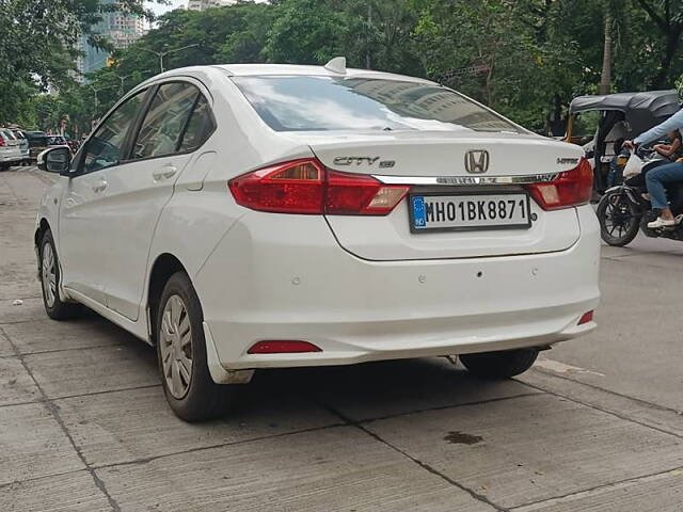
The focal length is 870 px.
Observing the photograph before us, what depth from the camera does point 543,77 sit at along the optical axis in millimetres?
26438

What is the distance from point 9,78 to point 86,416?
25.2 m

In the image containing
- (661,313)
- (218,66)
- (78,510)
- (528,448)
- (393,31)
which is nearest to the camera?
(78,510)

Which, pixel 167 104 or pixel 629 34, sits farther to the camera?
pixel 629 34

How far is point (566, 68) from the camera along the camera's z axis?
27359 millimetres

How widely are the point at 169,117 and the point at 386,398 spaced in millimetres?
1811

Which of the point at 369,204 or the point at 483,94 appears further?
the point at 483,94

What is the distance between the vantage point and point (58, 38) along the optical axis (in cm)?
2864

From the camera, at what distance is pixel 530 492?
124 inches

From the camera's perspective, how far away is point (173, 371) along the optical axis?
4.00 metres

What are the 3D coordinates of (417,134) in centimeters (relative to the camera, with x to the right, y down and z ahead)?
(32, -50, 363)

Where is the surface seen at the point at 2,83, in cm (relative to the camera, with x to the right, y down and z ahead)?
(-1106, -562, 2848)

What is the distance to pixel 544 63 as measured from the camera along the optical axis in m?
26.8

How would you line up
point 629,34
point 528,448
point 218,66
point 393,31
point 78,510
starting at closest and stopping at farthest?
point 78,510 → point 528,448 → point 218,66 → point 629,34 → point 393,31

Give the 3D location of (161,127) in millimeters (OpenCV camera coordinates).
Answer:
(-938, -671, 4555)

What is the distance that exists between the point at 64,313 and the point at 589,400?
146 inches

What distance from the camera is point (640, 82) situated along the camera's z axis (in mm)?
27547

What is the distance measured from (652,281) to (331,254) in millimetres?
5542

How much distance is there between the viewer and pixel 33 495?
10.4 ft

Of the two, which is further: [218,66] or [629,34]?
[629,34]

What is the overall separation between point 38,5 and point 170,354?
25.5m

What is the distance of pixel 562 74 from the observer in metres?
27.3

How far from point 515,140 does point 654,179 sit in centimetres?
623
